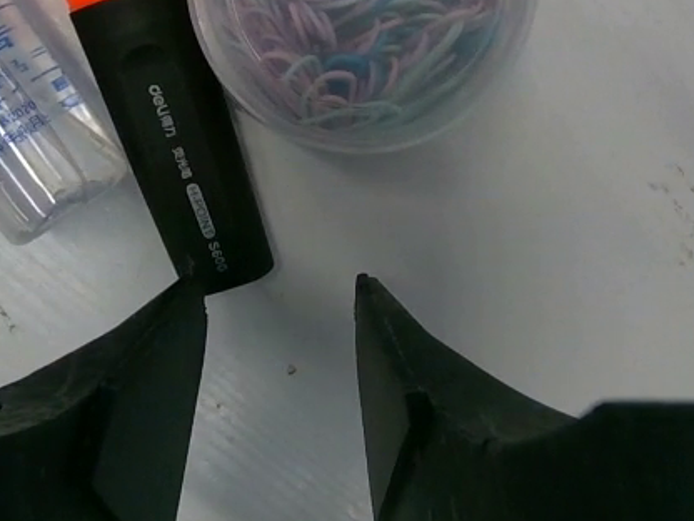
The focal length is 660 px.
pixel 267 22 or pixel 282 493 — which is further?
pixel 282 493

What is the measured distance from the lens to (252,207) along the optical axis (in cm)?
15.7

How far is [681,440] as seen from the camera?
0.035 m

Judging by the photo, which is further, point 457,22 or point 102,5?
point 102,5

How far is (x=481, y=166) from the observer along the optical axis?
16.8 centimetres

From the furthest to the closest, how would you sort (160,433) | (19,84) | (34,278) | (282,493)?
(282,493) → (34,278) → (19,84) → (160,433)

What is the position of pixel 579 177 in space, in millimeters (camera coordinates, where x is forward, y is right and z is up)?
(173, 60, 22)

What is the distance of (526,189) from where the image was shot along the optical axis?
0.172 m

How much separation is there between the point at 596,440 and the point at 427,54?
87mm

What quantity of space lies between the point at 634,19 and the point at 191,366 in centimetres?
13.4

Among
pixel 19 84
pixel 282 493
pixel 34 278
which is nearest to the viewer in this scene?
pixel 19 84

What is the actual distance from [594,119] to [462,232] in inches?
1.73

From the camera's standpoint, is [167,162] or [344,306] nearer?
[167,162]

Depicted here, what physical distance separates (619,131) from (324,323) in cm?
9.1

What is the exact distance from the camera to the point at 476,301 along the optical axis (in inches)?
7.09

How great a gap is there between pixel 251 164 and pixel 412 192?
0.137 feet

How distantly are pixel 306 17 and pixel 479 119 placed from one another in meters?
0.068

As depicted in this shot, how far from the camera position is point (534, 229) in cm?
17.6

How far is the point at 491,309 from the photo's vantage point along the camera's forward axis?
0.181 meters

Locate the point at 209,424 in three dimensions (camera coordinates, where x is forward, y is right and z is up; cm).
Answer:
(18.3, -3.8, -4.5)

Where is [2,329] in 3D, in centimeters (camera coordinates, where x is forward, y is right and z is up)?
(16.7, -9.1, -1.8)

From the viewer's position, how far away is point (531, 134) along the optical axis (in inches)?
6.59

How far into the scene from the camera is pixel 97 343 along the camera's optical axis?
0.101 m
